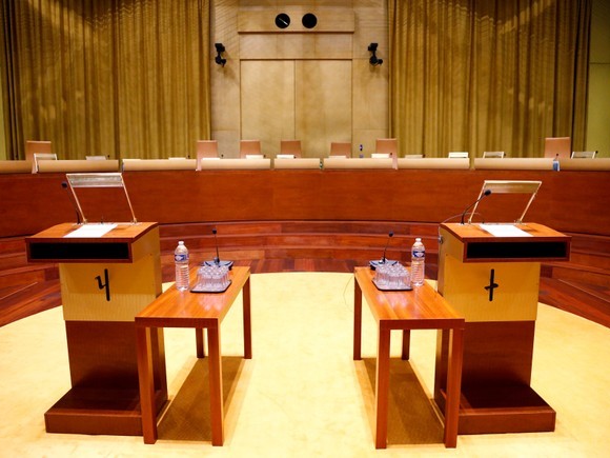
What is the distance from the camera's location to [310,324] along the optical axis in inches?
125

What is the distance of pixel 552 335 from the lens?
2967 millimetres

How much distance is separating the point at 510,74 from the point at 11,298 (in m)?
8.20

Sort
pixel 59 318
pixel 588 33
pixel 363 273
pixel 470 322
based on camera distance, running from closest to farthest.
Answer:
pixel 470 322, pixel 363 273, pixel 59 318, pixel 588 33

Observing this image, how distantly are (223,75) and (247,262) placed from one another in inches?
185

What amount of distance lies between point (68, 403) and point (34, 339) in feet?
3.91

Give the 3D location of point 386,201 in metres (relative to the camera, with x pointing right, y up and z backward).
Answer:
(0.93, 0.31, -5.19)

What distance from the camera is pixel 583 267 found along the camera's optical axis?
4.18 meters

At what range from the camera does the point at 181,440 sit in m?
1.85

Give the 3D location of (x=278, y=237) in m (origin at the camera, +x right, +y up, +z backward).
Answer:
(-0.31, -0.10, -5.21)

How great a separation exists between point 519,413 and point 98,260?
1862mm

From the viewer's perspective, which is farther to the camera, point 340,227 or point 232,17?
point 232,17

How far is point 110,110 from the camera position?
8.19 m

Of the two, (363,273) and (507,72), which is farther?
(507,72)

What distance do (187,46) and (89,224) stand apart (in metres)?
6.93

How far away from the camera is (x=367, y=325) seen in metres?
3.15

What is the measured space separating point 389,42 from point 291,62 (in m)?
1.78

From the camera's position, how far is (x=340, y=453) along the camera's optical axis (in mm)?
1753

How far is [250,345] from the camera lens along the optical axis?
263 centimetres

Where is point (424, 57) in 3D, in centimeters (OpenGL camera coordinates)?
(213, 306, -811)

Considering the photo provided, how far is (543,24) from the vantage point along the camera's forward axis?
26.0ft

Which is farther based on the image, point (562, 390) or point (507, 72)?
point (507, 72)

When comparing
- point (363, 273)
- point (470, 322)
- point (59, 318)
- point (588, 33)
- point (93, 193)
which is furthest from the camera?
point (588, 33)
